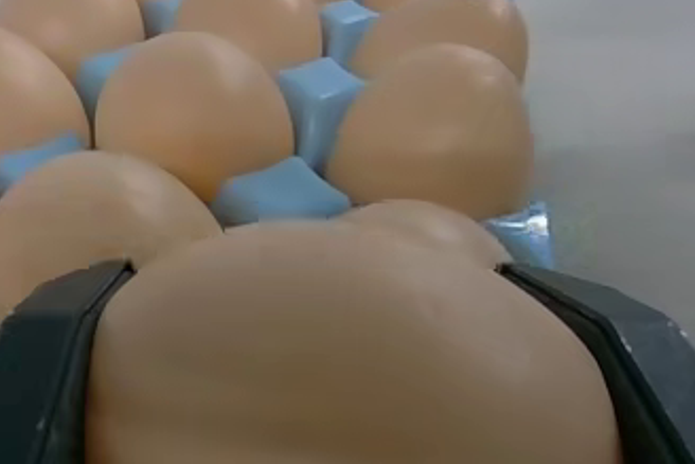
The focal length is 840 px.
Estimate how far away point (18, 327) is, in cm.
7.9
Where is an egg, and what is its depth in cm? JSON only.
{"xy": [354, 456], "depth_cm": 6.5}
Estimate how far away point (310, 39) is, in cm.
23.0
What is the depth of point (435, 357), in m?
0.07
